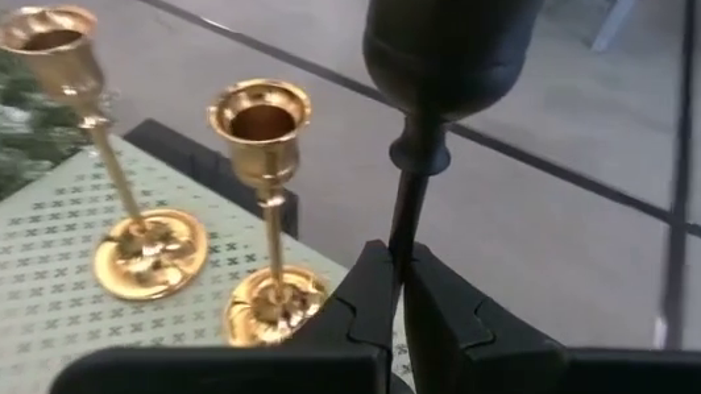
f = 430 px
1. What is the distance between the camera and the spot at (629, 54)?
about 232.0 cm
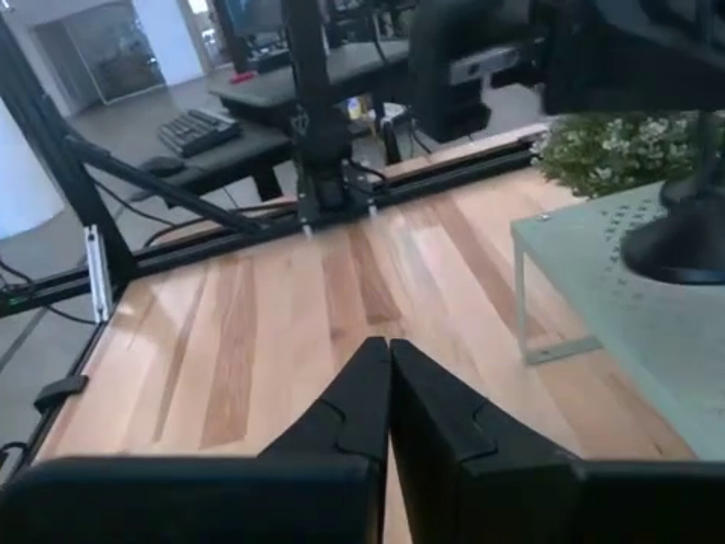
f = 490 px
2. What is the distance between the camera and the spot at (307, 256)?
about 69.0 cm
